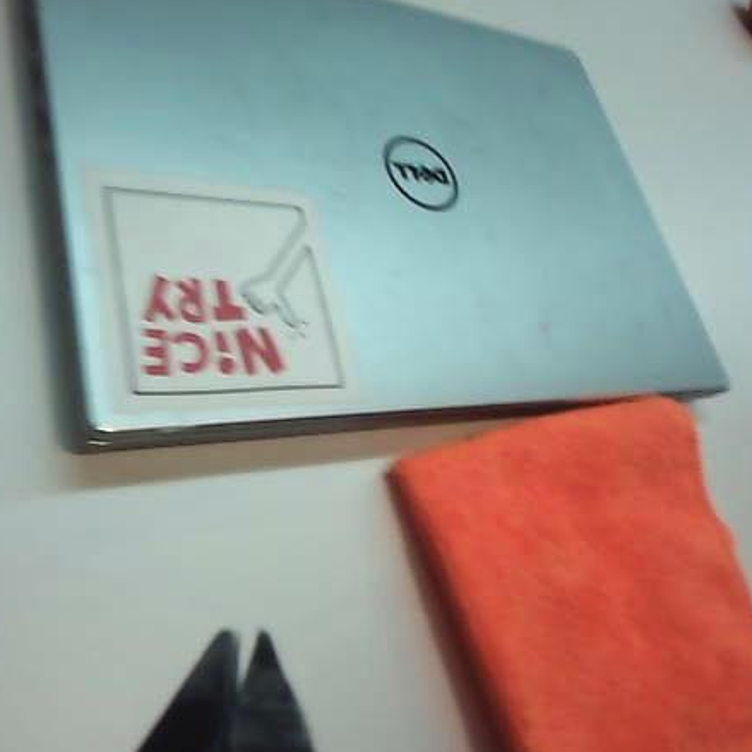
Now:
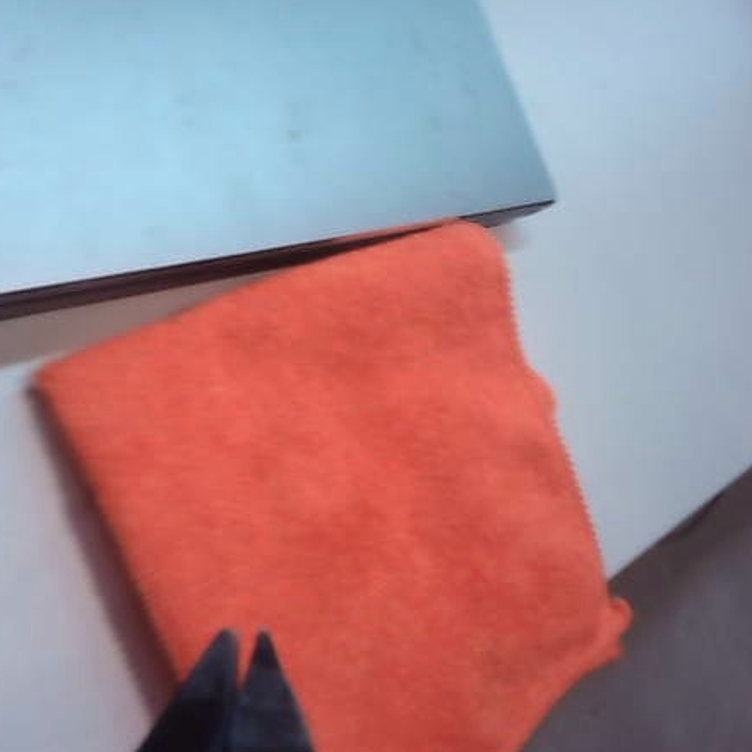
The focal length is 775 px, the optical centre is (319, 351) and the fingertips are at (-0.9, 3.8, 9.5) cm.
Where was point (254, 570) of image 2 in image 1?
[525, 614]
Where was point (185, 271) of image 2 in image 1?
[478, 410]
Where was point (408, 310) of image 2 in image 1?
[623, 455]
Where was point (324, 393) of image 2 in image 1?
[565, 504]
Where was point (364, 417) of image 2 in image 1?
[591, 525]
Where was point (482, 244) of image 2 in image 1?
[677, 414]
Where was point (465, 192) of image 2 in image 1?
[661, 375]
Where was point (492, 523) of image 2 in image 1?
[688, 620]
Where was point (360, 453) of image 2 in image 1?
[590, 550]
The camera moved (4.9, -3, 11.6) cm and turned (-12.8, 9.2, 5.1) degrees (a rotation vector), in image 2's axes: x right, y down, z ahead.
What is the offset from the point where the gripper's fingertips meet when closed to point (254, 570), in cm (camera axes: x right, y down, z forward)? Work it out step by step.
Same point in image 1: (525, 614)
Lens distortion: small
Corrected for the turn = (525, 614) rotated by (12.8, -9.2, -5.1) degrees = (403, 414)
Disparity in y = 414 - 570 = -156 px
Pixels from centre = 414 - 351 = 63 px
Depth = (focal length × move down - pixels from centre × move ahead) / disparity = (775 × (-3) - 63 × 11.6) / (-156) = (-2325 - 730.8) / (-156) = -3055.8 / (-156) = 19.6 cm
Right of the camera = (x - centre x) × depth / focal length = (254 - 319) × 19.6 / 775 = -1.6 cm
Down from the camera = (y - centre y) × depth / focal length = (570 - 351) × 19.6 / 775 = 5.5 cm
Offset = (right, down, depth) - fingertips = (-1.6, 5.5, 19.6) - (-0.9, 3.8, 9.5) = (-0.7, 1.7, 10.1) cm
Between the fingers? no
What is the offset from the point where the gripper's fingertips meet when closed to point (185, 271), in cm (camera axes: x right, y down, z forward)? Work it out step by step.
Same point in image 1: (478, 410)
Lens distortion: small
Corrected for the turn = (478, 410) rotated by (12.8, -9.2, -5.1) degrees = (349, 228)
Disparity in x = 349 - 185 = 164 px
Pixels from centre = 349 - 319 = 30 px
Depth = (focal length × move right - pixels from centre × move ahead) / disparity = (775 × 4.9 - 30 × 11.6) / 164 = (3797.5 - 348) / 164 = 3449.5 / 164 = 21.0 cm
Right of the camera = (x - centre x) × depth / focal length = (185 - 319) × 21.0 / 775 = -3.6 cm
Down from the camera = (y - centre y) × depth / focal length = (271 - 351) × 21.0 / 775 = -2.2 cm
Offset = (right, down, depth) - fingertips = (-3.6, -2.2, 21.0) - (-0.9, 3.8, 9.5) = (-2.7, -6.0, 11.5) cm
Between the fingers? no
